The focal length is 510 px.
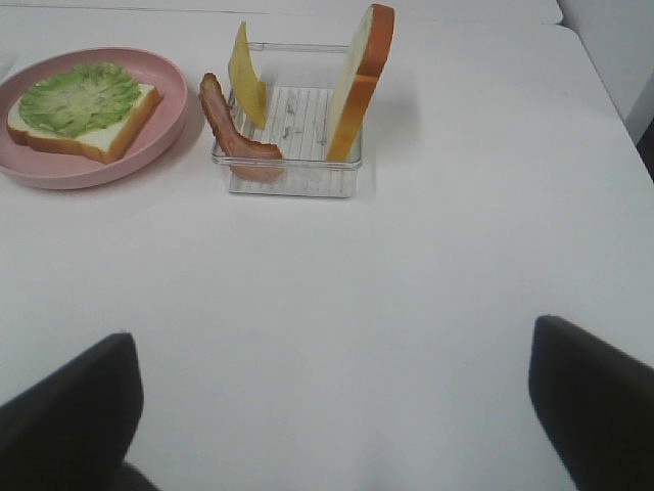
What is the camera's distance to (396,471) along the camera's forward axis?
327 millimetres

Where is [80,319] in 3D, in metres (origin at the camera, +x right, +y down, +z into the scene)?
(-0.189, 0.071, 0.396)

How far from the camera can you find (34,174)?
49.0cm

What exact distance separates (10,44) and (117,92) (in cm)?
22.2

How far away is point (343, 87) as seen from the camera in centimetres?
47.5

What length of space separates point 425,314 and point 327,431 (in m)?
0.117

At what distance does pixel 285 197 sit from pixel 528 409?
266mm

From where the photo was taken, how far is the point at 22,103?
0.519 meters

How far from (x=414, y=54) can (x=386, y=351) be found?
40.4 cm

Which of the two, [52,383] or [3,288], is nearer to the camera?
[52,383]

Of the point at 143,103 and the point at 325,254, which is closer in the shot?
the point at 325,254

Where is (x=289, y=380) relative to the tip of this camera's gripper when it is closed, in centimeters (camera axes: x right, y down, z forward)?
(-2.7, 7.8, 24.4)

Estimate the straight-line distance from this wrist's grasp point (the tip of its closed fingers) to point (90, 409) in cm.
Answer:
5.1

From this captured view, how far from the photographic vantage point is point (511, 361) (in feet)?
1.231

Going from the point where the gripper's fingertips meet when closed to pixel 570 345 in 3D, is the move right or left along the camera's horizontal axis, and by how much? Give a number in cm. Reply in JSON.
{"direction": "right", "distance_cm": 4.7}

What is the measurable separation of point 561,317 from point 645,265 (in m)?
0.099

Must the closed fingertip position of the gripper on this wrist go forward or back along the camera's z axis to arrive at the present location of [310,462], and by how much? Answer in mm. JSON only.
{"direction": "forward", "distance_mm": 209}

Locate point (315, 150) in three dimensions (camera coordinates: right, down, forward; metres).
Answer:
(-0.012, -0.078, 0.522)

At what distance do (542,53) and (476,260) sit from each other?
1.134 feet

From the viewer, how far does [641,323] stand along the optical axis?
396mm

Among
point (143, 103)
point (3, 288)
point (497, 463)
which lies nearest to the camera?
point (497, 463)

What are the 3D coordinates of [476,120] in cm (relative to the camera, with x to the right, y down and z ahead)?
(16.2, -11.6, 55.5)

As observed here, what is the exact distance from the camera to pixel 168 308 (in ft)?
1.320

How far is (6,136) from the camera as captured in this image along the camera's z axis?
0.518 metres

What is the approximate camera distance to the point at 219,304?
405 mm

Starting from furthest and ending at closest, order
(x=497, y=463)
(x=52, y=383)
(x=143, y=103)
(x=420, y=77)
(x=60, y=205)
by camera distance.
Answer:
1. (x=420, y=77)
2. (x=143, y=103)
3. (x=60, y=205)
4. (x=497, y=463)
5. (x=52, y=383)

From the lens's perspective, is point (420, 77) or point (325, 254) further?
point (420, 77)
